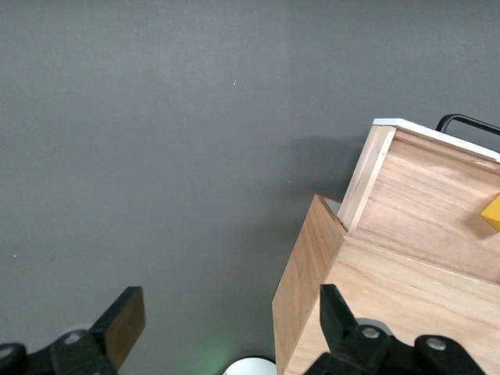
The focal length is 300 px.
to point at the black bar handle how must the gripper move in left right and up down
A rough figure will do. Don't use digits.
Twelve inches right, five inches up
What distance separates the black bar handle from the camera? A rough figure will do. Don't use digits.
Sixteen inches
